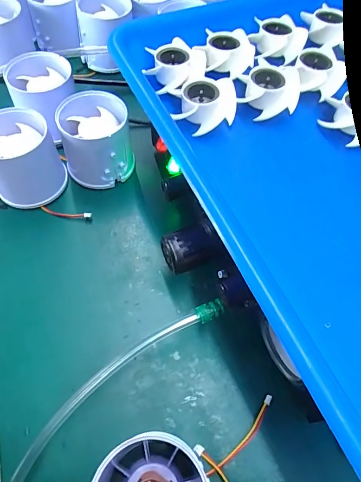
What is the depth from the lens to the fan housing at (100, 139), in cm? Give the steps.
Opposite edges: (94, 90), (94, 189)
True size across the line of sight ≈ 7.8 cm
Apparent size = 189 − 90 = 99 px
Focal length ≈ 350 px
Depth = focal length × true size ÷ apparent size = 350 × 7.8 ÷ 99 = 27.6 cm
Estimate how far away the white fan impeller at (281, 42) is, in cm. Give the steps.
Opposite edges: (248, 36), (308, 36)
True size across the line of sight ≈ 4.5 cm
Apparent size = 308 − 248 = 60 px
Depth = focal length × true size ÷ apparent size = 350 × 4.5 ÷ 60 = 26.2 cm
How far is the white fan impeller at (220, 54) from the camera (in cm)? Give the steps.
Opposite edges: (193, 47), (255, 47)
True size across the line of sight ≈ 4.5 cm
Apparent size = 255 − 193 = 62 px
Depth = focal length × true size ÷ apparent size = 350 × 4.5 ÷ 62 = 25.4 cm
